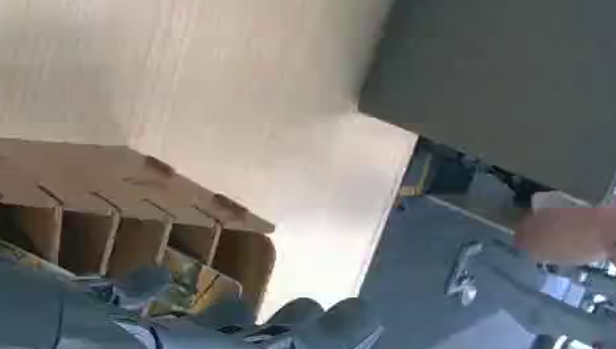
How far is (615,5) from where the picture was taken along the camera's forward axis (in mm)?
390

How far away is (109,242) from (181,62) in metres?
0.164

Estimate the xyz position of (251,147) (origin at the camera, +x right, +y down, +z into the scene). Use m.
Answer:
(-0.047, -0.022, 0.466)

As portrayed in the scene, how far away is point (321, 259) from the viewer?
0.627 meters

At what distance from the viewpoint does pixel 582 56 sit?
401 millimetres

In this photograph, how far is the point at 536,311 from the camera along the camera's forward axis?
310.6 centimetres

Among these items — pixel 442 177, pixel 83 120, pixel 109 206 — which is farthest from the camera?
pixel 442 177

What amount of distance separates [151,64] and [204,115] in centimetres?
6.5

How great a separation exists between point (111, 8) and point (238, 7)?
0.337 ft

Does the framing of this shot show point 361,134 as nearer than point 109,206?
No

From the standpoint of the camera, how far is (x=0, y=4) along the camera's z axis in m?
0.271

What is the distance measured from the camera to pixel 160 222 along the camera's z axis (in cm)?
26.2

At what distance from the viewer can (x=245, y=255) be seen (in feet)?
0.984

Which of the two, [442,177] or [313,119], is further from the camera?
[442,177]

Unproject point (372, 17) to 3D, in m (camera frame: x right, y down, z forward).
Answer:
(0.058, -0.145, 0.538)

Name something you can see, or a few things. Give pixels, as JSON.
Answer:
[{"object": "card box", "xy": [68, 192]}]

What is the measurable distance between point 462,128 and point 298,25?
15.3cm

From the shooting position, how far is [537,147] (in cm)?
41.4
